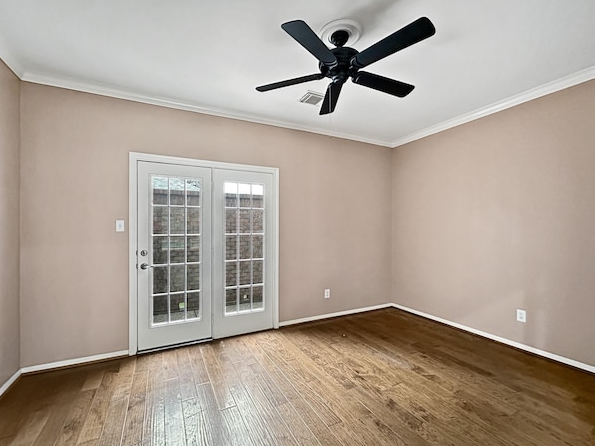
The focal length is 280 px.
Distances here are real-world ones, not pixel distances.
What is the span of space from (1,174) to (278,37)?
238cm

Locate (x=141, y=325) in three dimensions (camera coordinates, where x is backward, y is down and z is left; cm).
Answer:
(-288, 107, 163)

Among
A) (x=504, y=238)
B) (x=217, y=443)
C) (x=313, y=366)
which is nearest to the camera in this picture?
(x=217, y=443)

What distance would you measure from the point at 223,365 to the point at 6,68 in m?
3.10

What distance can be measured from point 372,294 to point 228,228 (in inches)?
98.6

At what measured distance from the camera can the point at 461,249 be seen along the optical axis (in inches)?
144

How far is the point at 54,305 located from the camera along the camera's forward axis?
2548mm

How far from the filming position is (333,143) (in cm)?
414

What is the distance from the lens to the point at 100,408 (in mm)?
2002

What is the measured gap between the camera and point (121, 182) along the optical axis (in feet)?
9.27

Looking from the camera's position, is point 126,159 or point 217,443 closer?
point 217,443

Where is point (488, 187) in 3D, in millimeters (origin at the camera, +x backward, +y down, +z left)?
(-3357, -412, -2235)

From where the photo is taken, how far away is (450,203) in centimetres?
379

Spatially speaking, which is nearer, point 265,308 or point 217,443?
point 217,443

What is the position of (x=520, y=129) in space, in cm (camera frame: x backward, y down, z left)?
(-307, -99, -237)

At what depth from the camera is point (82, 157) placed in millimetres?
2678

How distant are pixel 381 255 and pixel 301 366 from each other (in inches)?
95.8

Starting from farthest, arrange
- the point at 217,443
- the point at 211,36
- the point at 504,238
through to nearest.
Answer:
the point at 504,238, the point at 211,36, the point at 217,443

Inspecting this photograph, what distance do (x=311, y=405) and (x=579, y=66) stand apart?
3.58 meters

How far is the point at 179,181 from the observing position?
3.09 m

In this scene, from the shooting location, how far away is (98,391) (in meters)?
2.20

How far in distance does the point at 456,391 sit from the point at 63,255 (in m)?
3.64
